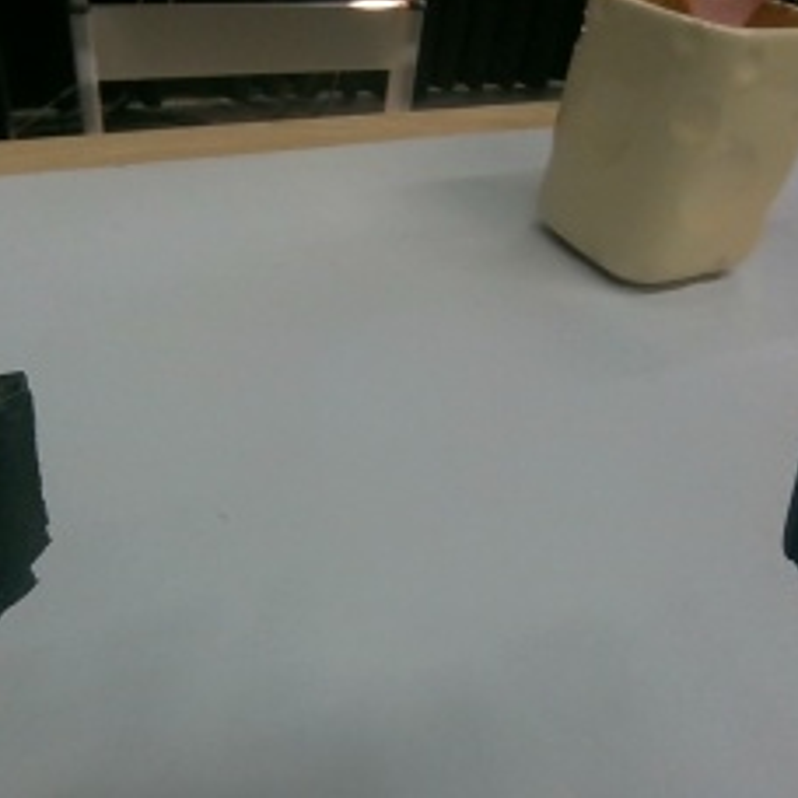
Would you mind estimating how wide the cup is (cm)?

9.6

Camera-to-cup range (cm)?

28.7

